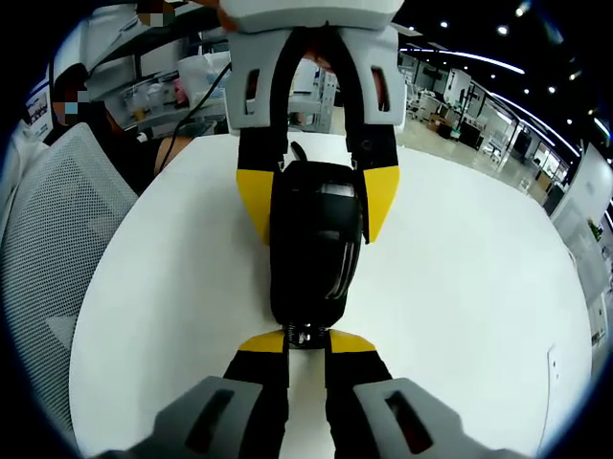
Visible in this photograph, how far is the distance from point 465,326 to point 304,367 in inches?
5.72

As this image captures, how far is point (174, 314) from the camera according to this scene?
121 mm

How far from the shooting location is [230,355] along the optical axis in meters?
0.109

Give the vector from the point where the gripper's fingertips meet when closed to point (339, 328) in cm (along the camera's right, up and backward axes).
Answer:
(1.6, -0.3, -0.4)

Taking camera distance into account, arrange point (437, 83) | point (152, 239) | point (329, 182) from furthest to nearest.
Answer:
point (437, 83)
point (152, 239)
point (329, 182)

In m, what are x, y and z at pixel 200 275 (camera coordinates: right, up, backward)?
(-0.090, -0.033, -0.146)

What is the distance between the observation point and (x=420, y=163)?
1.043 ft

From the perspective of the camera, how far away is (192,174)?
0.240 m

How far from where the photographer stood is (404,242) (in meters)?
0.188

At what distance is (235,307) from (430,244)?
196 millimetres

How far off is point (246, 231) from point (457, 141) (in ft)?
16.715

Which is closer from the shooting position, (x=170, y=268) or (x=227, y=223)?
(x=170, y=268)

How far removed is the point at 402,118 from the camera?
0.268 feet

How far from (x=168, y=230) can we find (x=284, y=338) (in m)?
0.165

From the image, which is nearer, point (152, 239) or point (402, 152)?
point (152, 239)

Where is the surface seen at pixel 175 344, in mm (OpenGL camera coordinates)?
(-96, -78, -105)

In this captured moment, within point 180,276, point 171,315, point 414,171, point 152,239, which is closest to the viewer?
point 171,315

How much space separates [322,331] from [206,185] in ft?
0.700

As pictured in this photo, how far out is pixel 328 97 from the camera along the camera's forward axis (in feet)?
2.125

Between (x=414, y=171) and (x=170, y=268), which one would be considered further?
(x=414, y=171)

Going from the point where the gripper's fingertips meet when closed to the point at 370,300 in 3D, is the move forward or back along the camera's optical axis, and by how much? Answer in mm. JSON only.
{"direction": "forward", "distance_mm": 20}

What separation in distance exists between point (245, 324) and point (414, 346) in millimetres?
124

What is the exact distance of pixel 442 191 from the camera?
0.265m

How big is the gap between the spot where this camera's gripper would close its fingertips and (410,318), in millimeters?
75

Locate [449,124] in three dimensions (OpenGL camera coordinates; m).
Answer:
(3.079, 2.460, -3.189)

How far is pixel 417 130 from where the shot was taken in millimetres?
3120

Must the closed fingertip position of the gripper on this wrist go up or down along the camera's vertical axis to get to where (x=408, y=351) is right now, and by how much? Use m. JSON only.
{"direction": "down", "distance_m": 0.023}
